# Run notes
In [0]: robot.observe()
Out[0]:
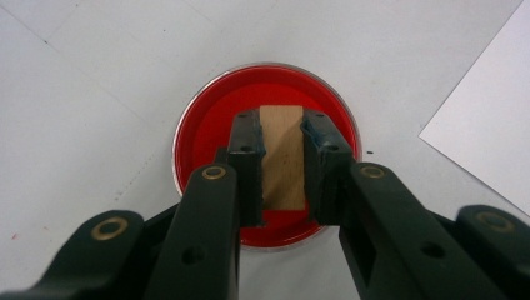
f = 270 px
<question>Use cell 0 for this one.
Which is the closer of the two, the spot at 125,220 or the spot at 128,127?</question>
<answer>The spot at 125,220</answer>
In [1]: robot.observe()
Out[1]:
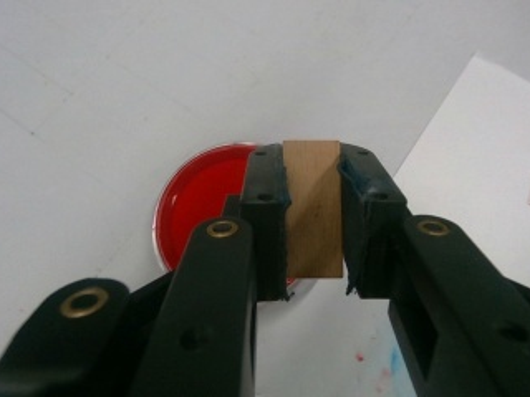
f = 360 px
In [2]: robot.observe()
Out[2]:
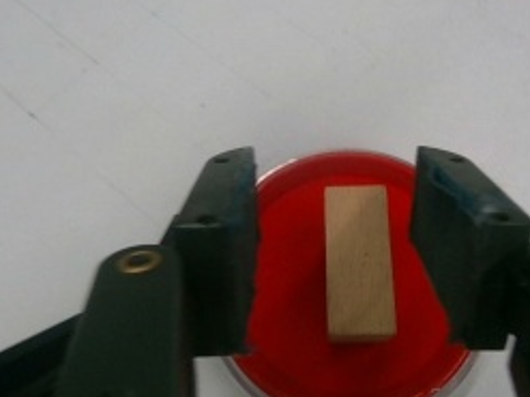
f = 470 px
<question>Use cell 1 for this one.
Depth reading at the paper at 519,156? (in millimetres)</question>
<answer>179 millimetres</answer>
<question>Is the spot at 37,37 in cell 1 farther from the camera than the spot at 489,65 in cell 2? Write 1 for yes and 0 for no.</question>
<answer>1</answer>
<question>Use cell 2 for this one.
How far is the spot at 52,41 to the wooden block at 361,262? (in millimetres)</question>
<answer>153 millimetres</answer>
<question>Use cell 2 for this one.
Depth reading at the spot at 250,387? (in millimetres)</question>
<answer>121 millimetres</answer>
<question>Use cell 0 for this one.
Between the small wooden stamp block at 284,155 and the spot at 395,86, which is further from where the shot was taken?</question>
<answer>The spot at 395,86</answer>
